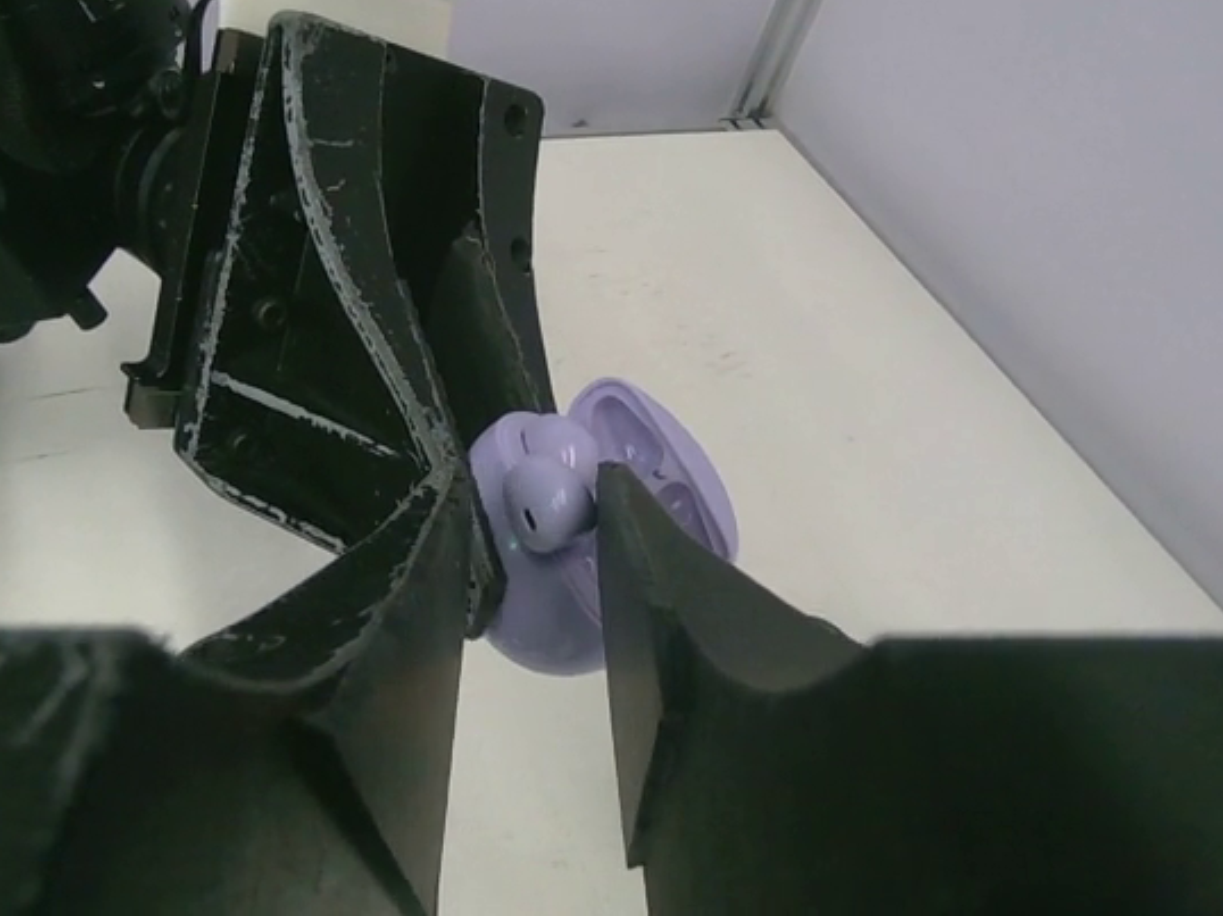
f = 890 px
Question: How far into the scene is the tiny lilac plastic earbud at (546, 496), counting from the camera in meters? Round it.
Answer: 0.15 m

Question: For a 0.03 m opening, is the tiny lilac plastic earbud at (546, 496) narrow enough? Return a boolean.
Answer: true

